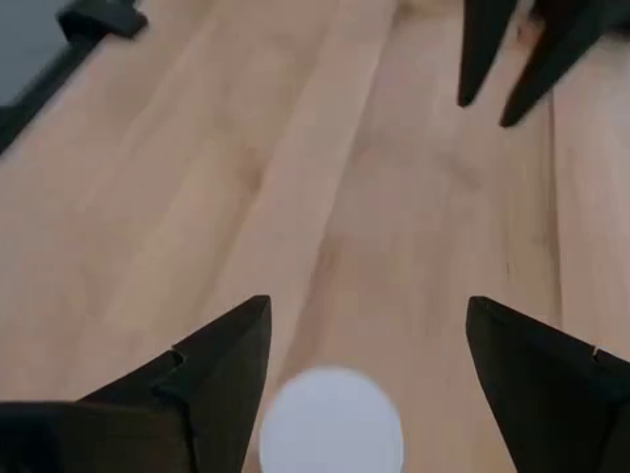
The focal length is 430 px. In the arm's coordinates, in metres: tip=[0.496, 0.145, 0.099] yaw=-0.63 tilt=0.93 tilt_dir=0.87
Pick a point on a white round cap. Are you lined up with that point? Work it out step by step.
White round cap: at (332, 425)
Going straight down, the gripper lands at: (353, 364)
Offset right in the picture ≈ -0.007 m
Offset up in the picture ≈ -0.020 m
Picture right, in the arm's axes = (cos(yaw), sin(yaw)) = (cos(-0.63), sin(-0.63)) = (0.808, -0.589)
Picture up, in the arm's axes = (-sin(yaw), cos(yaw)) = (0.589, 0.808)
Move = offset right · picture right + offset up · picture up = -0.007 · (0.808, -0.589) + (-0.020) · (0.589, 0.808) = (-0.017, -0.012) m
Goal = tip + move = (0.496, 0.145) + (-0.017, -0.012) = (0.479, 0.133) m
Length of the move = √((-0.017)² + (-0.012)²) = 0.021 m
Lined up (within 0.02 m)? 0.021 ≥ 0.02, so no
